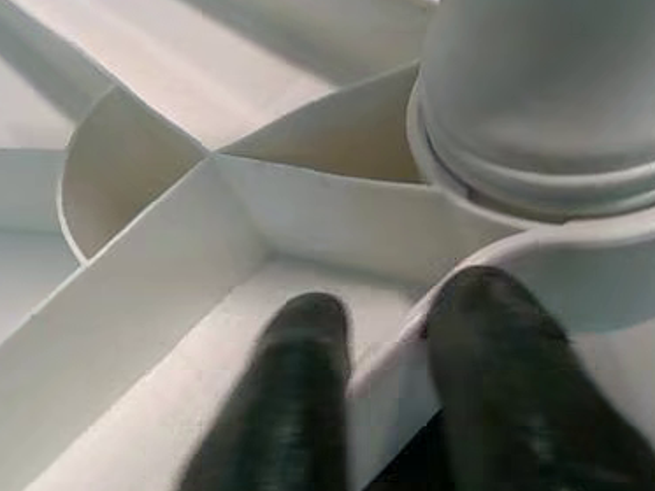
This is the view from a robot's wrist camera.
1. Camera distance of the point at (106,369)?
Around 5.7 in.
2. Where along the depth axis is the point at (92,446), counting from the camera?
Around 5.6 in.
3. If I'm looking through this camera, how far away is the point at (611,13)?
Around 3.2 in.
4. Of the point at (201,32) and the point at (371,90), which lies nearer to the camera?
The point at (371,90).
